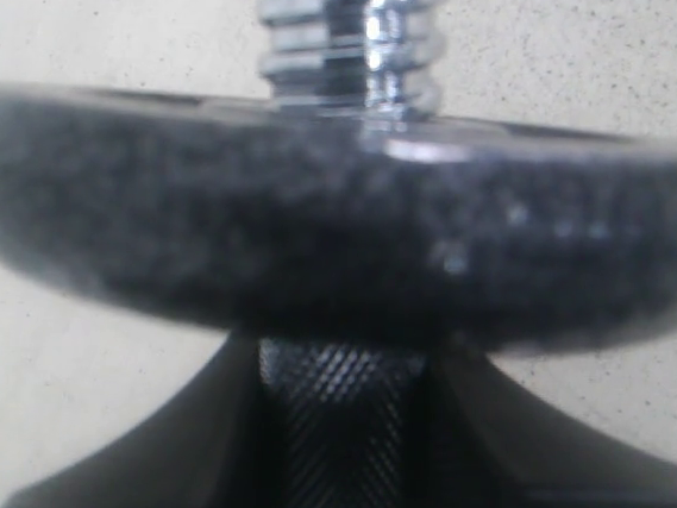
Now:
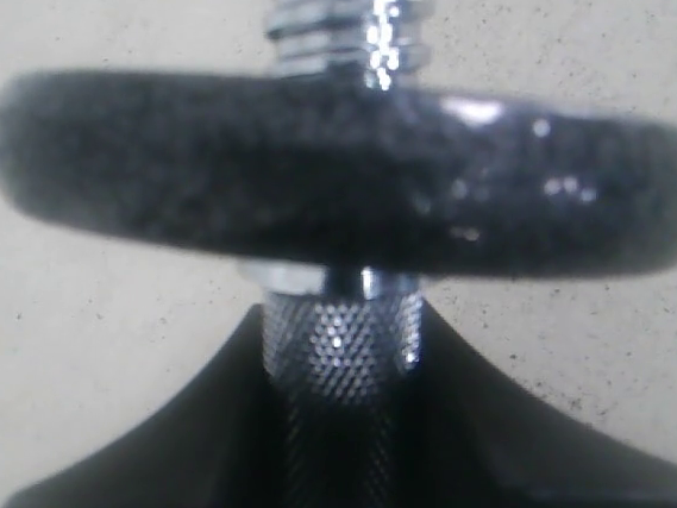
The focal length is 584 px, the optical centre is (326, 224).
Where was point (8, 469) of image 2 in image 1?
[85, 442]
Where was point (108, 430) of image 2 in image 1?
[173, 389]
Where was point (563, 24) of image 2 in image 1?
out of view
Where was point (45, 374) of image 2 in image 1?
[102, 345]
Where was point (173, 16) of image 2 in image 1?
out of view
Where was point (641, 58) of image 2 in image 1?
out of view
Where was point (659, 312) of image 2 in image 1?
out of view
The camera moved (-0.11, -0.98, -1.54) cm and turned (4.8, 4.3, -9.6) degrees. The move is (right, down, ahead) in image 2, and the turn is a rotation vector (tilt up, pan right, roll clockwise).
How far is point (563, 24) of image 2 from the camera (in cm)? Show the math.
In image 1: out of view, so can't triangulate
Depth ≈ 18.0 cm
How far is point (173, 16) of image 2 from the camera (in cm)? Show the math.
In image 1: out of view, so can't triangulate
Depth ≈ 24.0 cm
